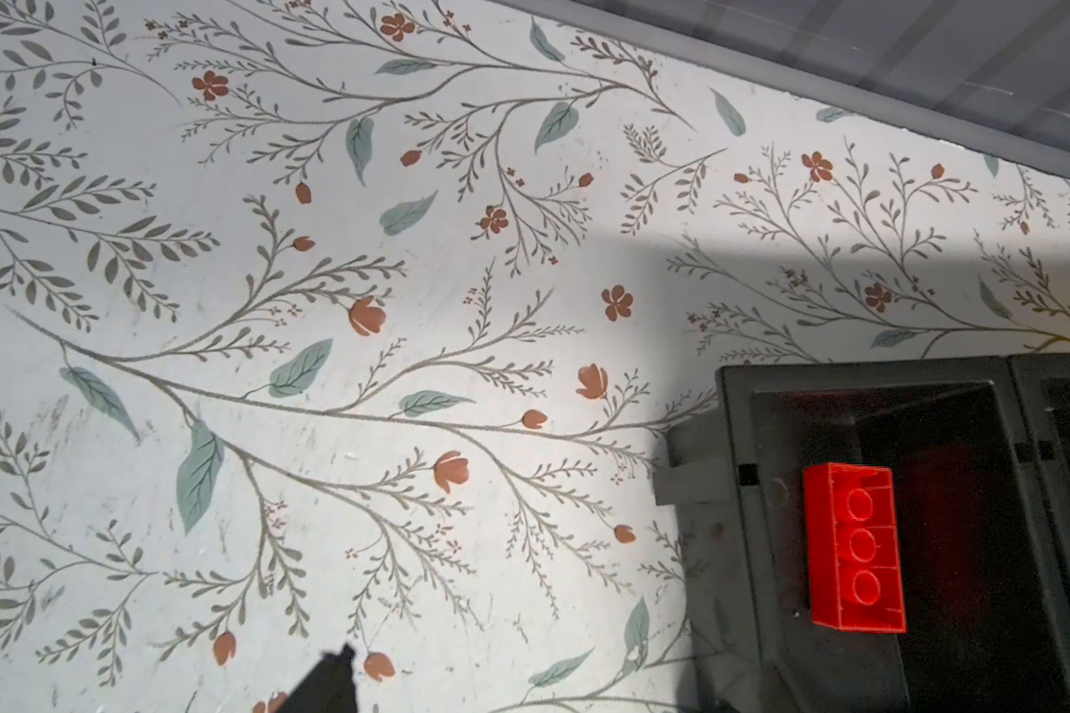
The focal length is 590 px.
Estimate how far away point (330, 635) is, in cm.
22.6
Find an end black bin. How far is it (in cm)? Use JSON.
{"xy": [974, 699], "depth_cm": 22.8}
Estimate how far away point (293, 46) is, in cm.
28.5
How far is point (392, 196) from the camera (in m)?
0.28
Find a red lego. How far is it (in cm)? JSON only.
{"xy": [846, 493], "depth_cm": 25.5}
